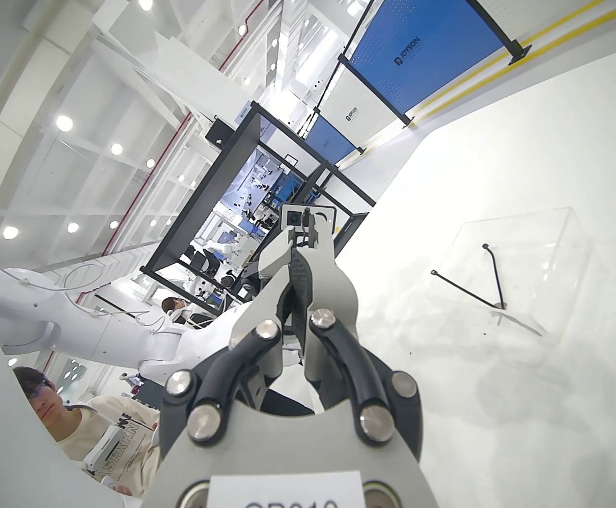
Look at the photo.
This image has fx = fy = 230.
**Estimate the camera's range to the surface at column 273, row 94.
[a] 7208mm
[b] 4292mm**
[b] 4292mm

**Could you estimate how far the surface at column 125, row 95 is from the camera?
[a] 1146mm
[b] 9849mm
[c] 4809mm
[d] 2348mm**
[d] 2348mm

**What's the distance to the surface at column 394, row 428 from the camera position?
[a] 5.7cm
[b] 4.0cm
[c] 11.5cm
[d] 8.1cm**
[a] 5.7cm

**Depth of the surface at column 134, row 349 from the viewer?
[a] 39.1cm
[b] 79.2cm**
[a] 39.1cm

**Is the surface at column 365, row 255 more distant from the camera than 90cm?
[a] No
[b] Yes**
[a] No

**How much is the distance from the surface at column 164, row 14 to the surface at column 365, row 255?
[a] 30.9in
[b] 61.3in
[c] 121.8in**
[c] 121.8in

